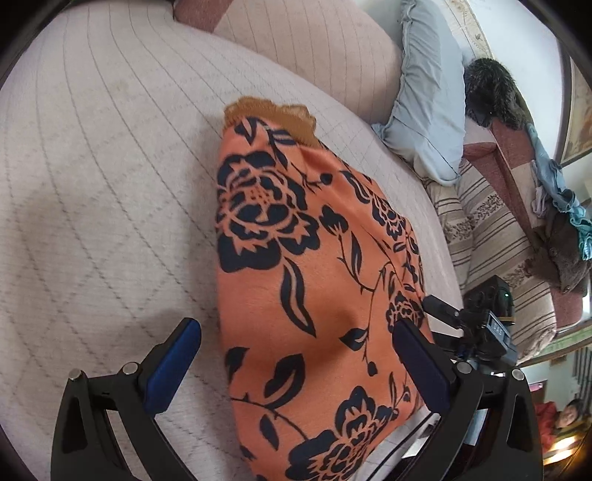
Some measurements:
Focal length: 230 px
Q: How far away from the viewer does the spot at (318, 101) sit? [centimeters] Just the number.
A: 31.6
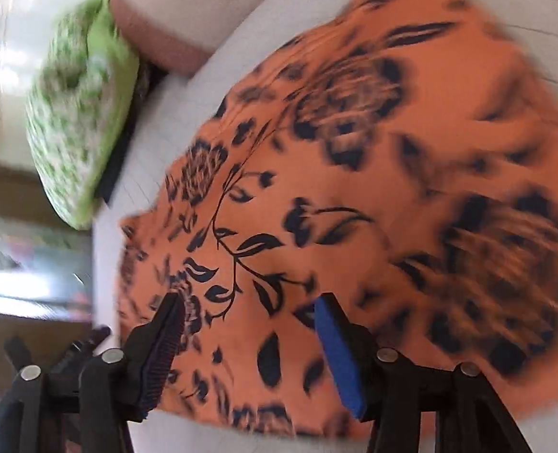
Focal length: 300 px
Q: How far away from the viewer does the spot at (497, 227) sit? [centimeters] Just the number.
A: 8.6
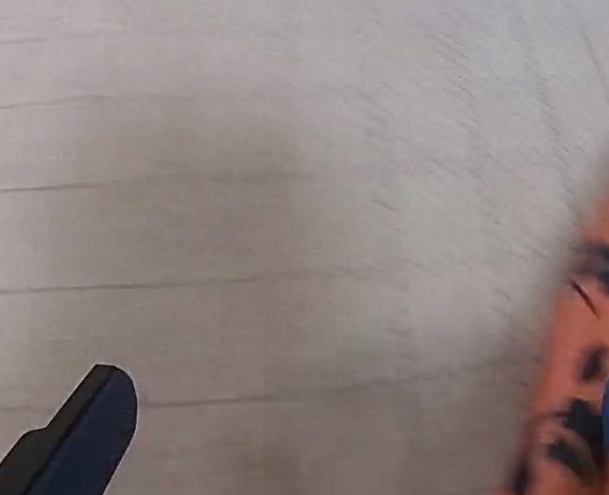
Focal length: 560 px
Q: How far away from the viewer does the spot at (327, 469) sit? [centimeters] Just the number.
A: 15.1
